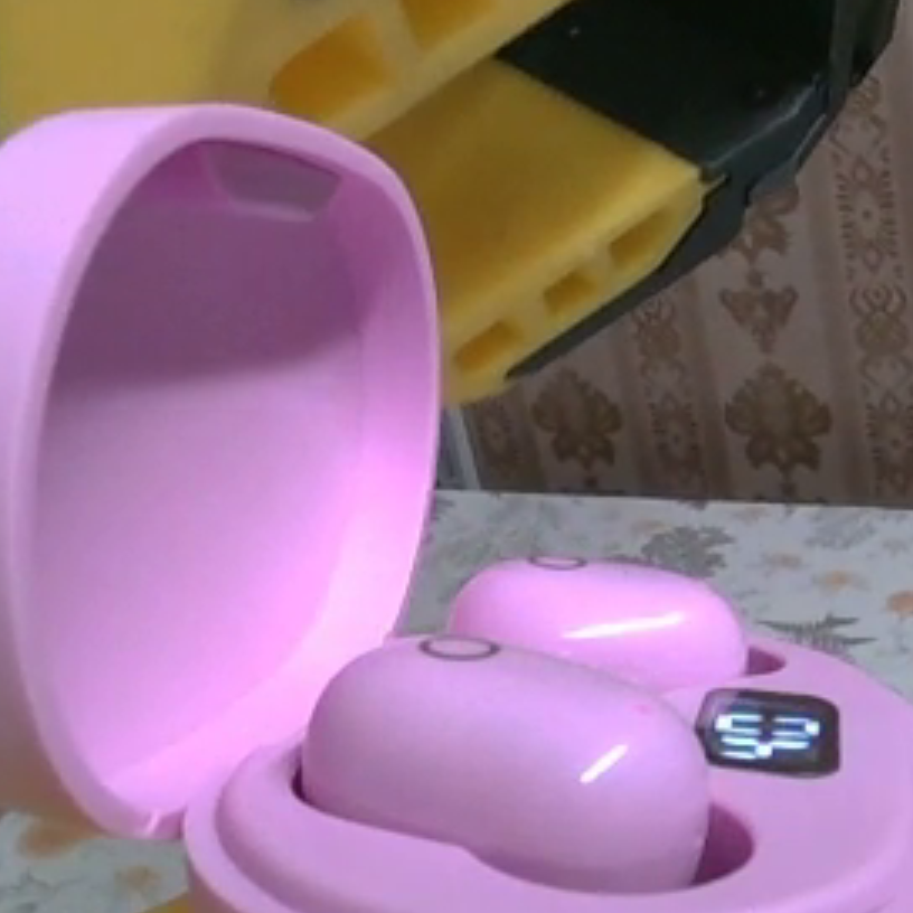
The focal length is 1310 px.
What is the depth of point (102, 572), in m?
0.079
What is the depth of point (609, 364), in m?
0.832
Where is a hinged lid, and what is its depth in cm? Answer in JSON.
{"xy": [125, 498], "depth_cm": 8.2}
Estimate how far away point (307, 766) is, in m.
0.068
